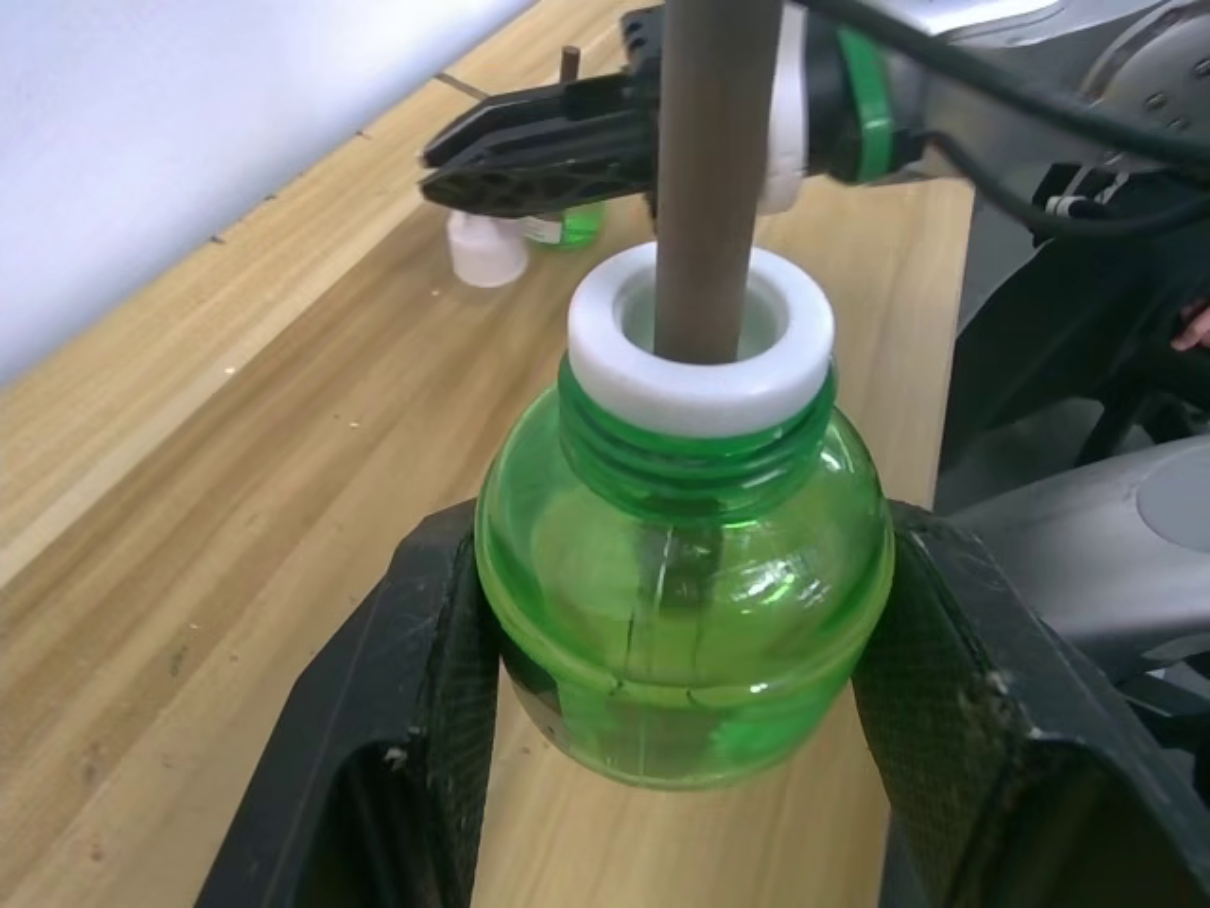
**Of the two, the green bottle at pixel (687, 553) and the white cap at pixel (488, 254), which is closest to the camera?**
the green bottle

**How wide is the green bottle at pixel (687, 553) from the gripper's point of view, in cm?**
4.0 cm

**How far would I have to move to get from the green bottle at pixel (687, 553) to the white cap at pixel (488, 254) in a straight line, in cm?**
23.5 cm

